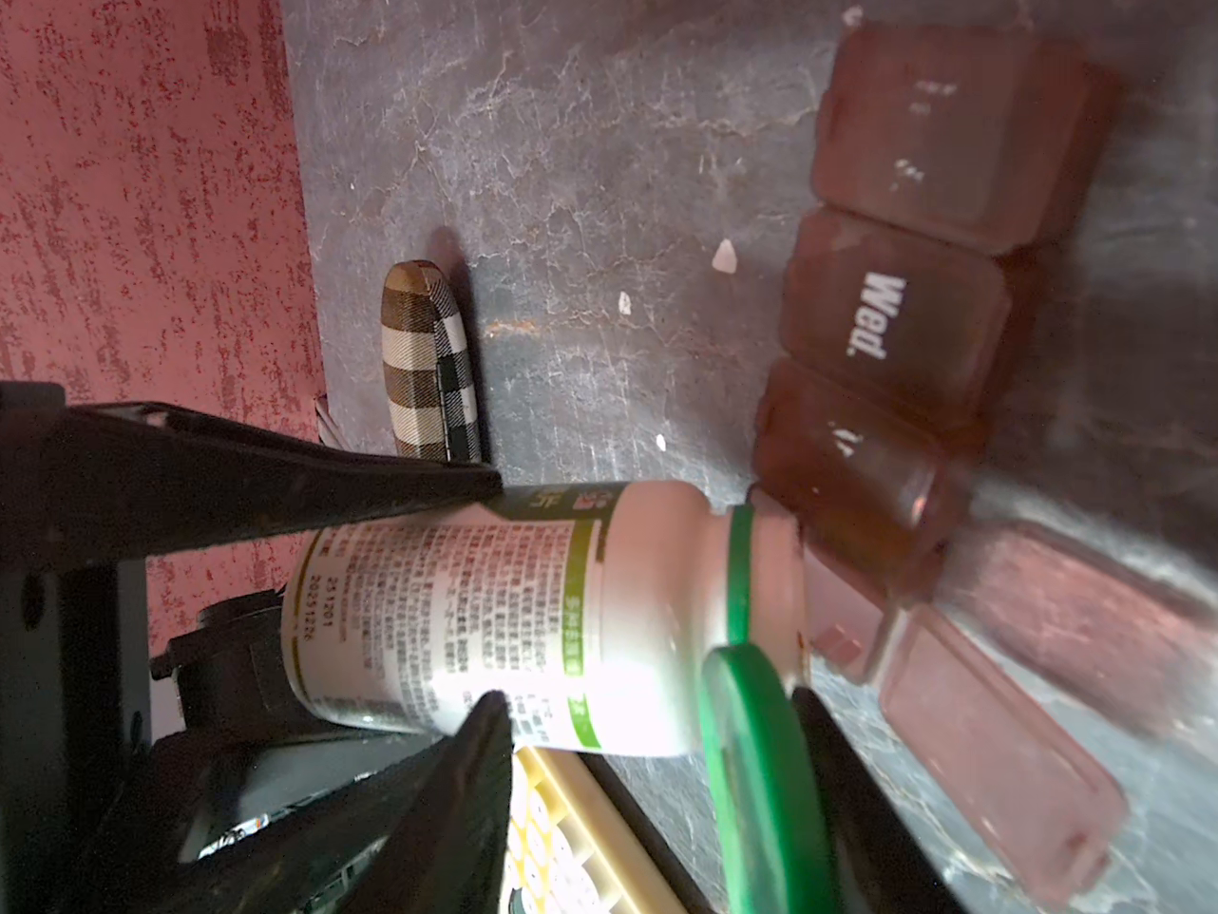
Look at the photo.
For someone opposite the camera, to bring the green cap near x=771, y=823 closer to the white bottle near x=562, y=598, should I say move it to your right or left?
Options: right | left
right
If the only one of the green cap near x=771, y=823 and the white bottle near x=562, y=598 left unmoved is the one nearest the lens, is the green cap near x=771, y=823 left unmoved?
Options: no | yes
yes
If a robot asked for the rightmost of the green cap near x=771, y=823 and the white bottle near x=562, y=598 picked the green cap near x=771, y=823, did it make a mistake?
Options: no | yes
no
